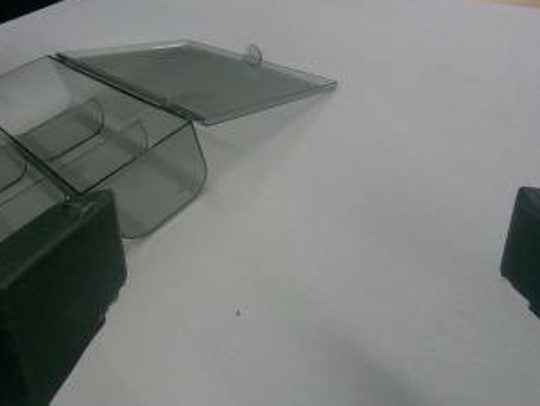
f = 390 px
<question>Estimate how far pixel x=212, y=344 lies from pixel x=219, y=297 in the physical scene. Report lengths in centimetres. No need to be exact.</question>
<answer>The distance is about 2 cm.</answer>
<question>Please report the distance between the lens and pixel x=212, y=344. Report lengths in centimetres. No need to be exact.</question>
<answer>Approximately 16 cm.</answer>
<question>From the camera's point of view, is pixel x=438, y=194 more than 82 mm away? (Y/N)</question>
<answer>Y</answer>
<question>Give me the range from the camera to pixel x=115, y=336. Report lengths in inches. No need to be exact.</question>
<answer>Roughly 7 in from the viewpoint.</answer>
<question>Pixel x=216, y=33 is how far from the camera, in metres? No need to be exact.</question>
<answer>I'd estimate 0.40 m.</answer>
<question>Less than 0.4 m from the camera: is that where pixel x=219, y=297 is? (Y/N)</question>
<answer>Y</answer>
